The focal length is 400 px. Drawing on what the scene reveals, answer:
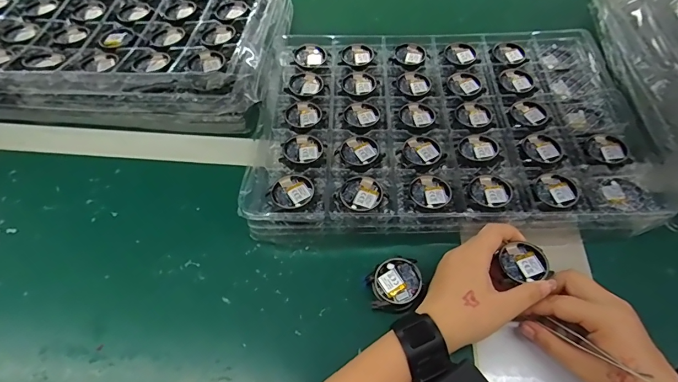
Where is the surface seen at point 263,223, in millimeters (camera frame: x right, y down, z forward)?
(-76, 33, 415)

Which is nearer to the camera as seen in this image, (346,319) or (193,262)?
(346,319)

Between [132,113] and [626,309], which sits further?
[132,113]

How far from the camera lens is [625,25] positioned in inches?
20.91

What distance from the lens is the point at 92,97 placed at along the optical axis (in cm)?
51.6

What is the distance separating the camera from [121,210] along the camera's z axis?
1.561 feet

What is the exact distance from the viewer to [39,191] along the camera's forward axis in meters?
0.493

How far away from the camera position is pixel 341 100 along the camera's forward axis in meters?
0.516

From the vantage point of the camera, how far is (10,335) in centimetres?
40.5

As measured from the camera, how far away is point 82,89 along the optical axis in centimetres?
51.2

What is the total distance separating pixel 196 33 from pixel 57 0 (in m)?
0.231

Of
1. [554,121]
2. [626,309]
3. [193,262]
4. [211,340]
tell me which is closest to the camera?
[626,309]

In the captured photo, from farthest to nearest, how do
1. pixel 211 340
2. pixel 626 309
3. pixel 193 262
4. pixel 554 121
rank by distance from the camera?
pixel 554 121, pixel 193 262, pixel 211 340, pixel 626 309

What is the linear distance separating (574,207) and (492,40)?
0.282 m

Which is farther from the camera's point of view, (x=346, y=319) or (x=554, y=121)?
(x=554, y=121)

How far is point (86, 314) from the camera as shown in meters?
0.415

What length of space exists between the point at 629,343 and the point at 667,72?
34.7 centimetres

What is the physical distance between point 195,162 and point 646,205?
50.6cm

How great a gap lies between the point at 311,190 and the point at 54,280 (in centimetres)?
28.1

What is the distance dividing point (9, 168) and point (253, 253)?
335 millimetres

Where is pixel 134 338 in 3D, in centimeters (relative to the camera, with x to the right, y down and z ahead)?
(-19.7, 14.2, 40.1)

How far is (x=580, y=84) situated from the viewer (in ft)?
1.716

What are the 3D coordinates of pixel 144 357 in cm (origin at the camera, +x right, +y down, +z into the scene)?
(-18.3, 15.7, 39.2)
